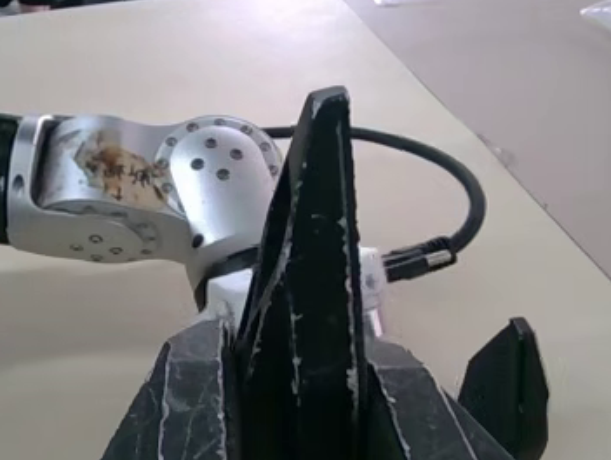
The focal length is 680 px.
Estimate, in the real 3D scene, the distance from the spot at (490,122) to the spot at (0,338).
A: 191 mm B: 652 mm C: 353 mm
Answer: C: 353 mm
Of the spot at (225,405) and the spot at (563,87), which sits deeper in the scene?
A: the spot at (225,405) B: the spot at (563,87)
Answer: B: the spot at (563,87)
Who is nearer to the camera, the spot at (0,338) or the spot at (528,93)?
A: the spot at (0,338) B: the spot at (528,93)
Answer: A: the spot at (0,338)
